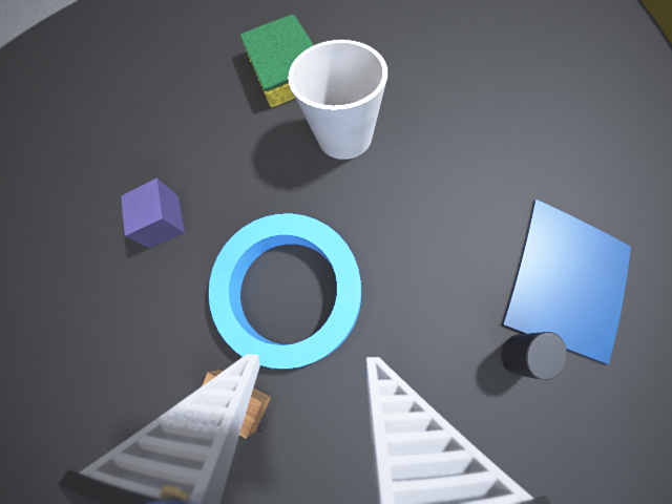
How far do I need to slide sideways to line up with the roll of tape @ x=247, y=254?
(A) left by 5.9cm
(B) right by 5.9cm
A

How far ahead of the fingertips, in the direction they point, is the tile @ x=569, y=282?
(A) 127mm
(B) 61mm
A

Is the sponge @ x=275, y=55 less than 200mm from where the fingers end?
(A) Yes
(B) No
B

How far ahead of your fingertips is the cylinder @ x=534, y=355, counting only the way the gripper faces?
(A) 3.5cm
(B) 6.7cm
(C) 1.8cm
B

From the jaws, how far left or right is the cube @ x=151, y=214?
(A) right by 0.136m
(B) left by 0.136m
B

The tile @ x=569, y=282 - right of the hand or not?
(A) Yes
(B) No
A

